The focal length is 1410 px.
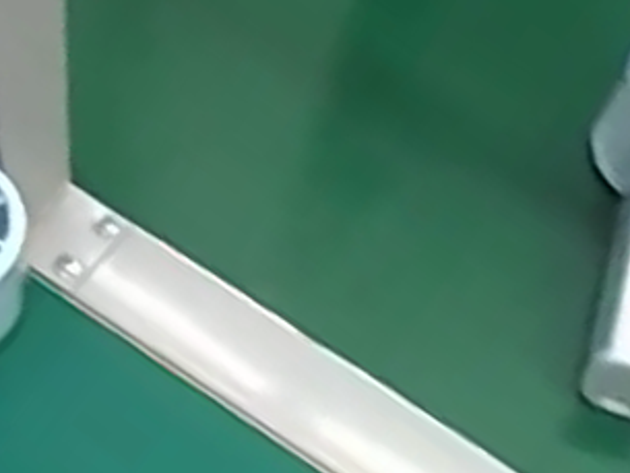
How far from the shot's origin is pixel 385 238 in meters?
0.901

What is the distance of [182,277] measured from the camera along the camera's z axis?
21.09 inches

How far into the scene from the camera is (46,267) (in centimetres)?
53.1

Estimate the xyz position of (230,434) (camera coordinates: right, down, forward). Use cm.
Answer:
(-3.0, 6.8, 48.6)

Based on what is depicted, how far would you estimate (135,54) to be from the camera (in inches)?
46.62

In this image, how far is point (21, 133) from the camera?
0.493 m

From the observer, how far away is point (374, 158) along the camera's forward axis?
90.6cm

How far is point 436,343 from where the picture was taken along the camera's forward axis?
2.839ft

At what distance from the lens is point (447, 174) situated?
2.792 ft

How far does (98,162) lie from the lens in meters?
1.220
